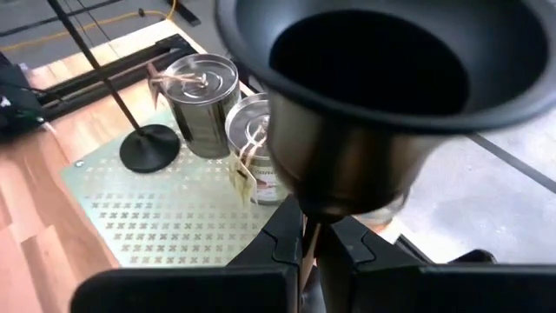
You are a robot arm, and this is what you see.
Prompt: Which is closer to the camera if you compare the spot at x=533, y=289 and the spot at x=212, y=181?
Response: the spot at x=533, y=289

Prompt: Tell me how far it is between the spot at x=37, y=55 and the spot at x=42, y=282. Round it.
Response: roughly 211 cm

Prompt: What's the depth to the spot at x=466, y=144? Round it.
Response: roughly 151 cm

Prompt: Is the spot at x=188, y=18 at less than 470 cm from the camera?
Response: yes

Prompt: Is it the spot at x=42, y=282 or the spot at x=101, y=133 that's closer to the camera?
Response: the spot at x=42, y=282

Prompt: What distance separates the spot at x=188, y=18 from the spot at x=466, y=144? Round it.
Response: roughly 207 cm

